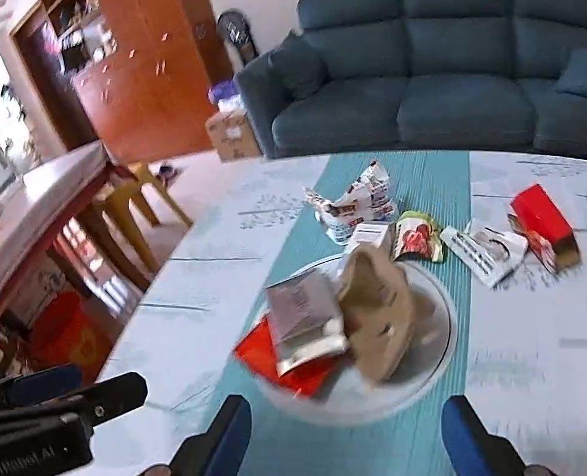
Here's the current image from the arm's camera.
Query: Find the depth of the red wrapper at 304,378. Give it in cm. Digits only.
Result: 29
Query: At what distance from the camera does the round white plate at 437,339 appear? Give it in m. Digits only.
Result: 0.30
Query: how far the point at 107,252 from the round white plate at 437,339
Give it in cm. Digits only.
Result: 142
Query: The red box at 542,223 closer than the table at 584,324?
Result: no
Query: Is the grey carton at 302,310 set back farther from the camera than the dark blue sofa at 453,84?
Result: no
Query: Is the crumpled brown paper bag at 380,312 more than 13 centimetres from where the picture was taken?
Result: yes
